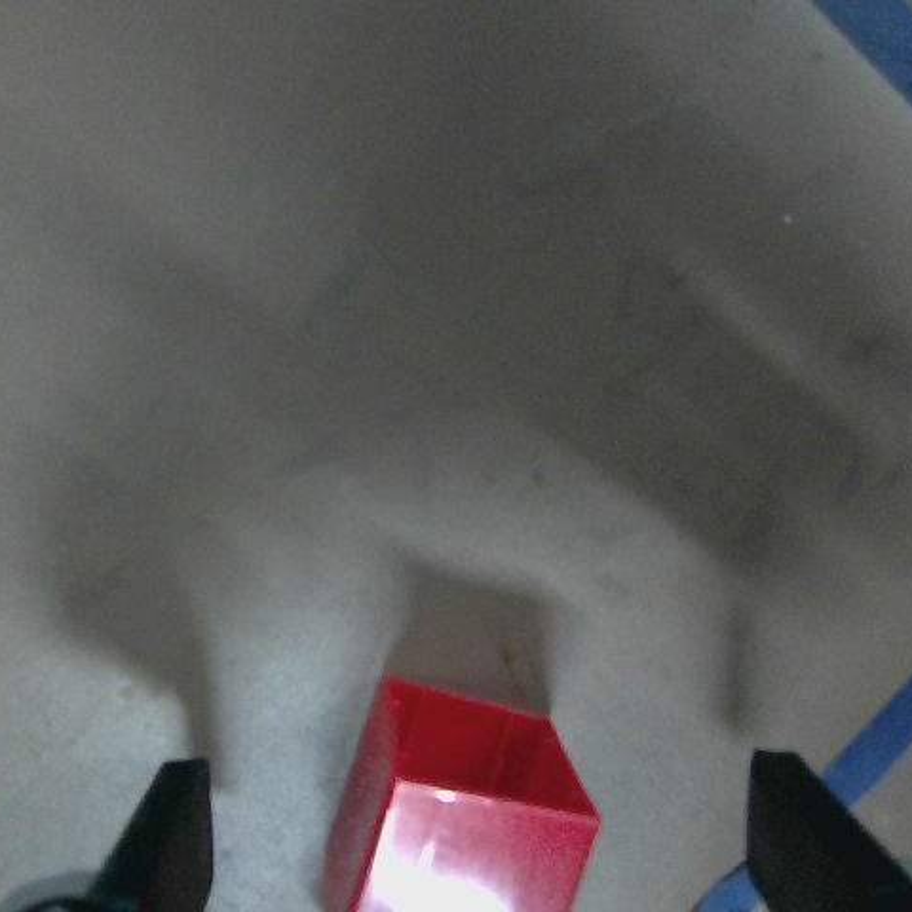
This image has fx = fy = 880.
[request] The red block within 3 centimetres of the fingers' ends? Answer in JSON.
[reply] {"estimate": false}
